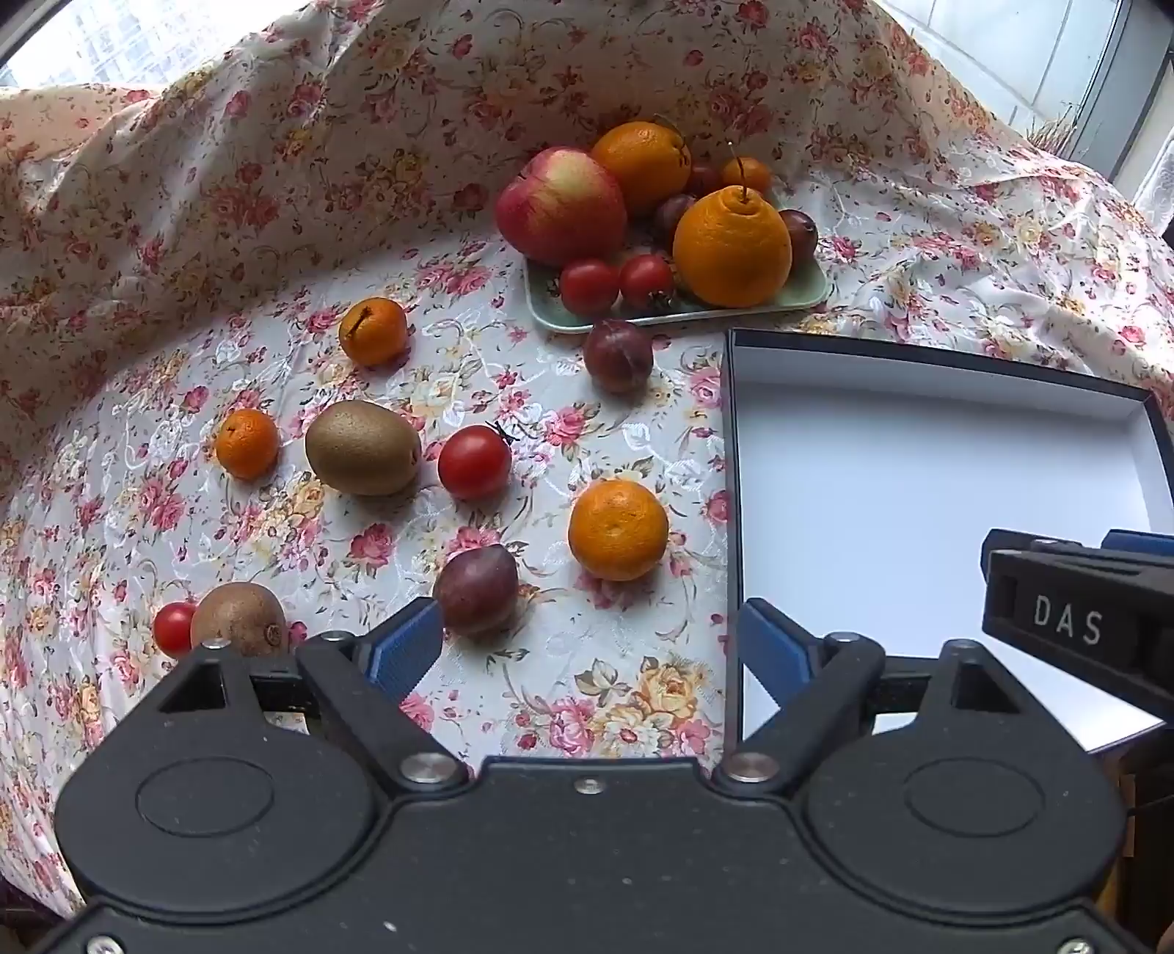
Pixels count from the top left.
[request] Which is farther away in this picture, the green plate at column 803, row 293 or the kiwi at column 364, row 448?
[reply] the green plate
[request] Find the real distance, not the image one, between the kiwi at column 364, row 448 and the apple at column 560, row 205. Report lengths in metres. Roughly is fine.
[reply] about 0.16m
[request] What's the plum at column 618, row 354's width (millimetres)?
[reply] about 35mm
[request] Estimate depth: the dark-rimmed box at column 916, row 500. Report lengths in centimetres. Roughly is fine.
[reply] about 25cm
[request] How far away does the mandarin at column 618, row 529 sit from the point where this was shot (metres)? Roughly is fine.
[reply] about 0.22m
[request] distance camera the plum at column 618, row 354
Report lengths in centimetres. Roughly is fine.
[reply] about 27cm
